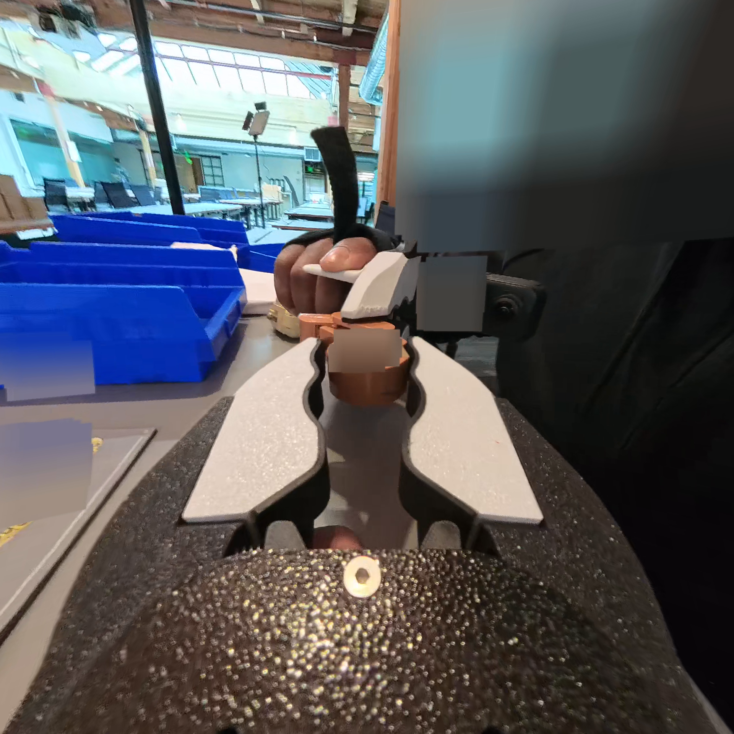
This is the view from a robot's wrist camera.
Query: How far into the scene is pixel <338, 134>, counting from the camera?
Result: Roughly 16.6cm.
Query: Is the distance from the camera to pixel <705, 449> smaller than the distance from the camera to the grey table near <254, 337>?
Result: Yes
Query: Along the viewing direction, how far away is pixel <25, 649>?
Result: 13.2cm or so.
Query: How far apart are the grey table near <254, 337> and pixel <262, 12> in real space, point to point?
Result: 585.1cm or so.
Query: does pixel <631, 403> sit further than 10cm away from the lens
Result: Yes
